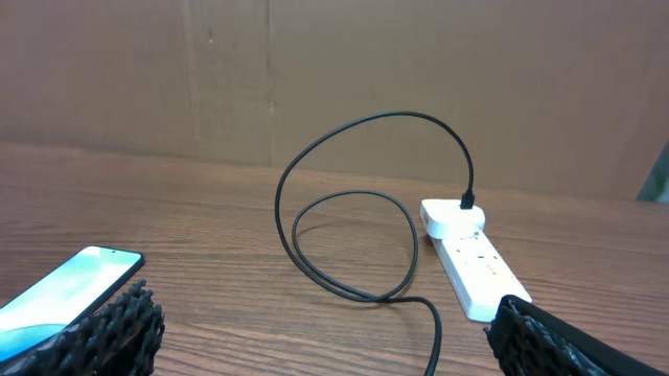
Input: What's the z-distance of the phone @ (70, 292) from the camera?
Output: It's 32.3 cm away.
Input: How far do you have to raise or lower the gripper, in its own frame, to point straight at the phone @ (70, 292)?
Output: You'd move 15.6 cm down.
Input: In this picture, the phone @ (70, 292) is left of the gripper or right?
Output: Easy: left.
